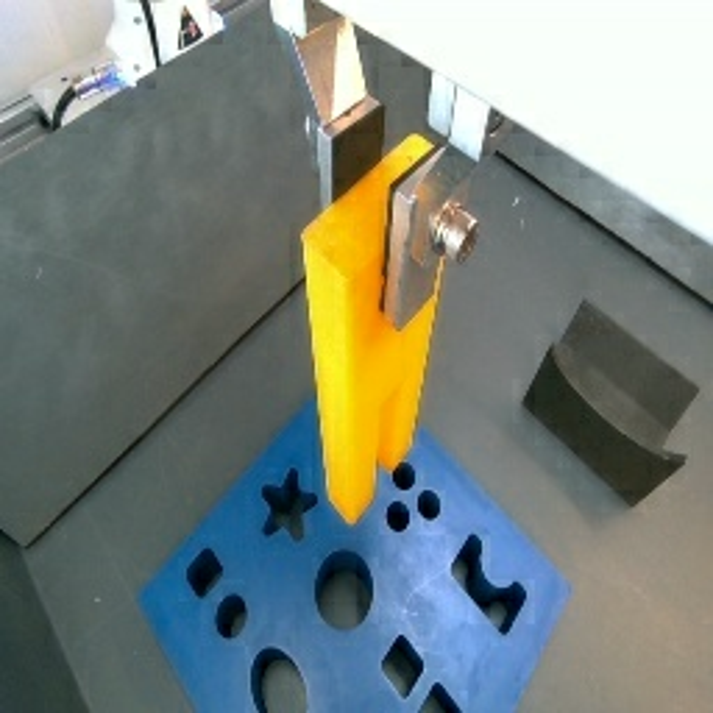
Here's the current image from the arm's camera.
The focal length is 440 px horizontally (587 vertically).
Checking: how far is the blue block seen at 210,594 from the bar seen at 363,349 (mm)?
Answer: 240 mm
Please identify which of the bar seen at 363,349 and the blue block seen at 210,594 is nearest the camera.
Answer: the bar
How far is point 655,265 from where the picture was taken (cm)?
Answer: 52.2 cm
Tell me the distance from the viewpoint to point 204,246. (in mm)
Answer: 444 mm
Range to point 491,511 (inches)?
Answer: 13.6 in
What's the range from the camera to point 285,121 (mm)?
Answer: 481 mm
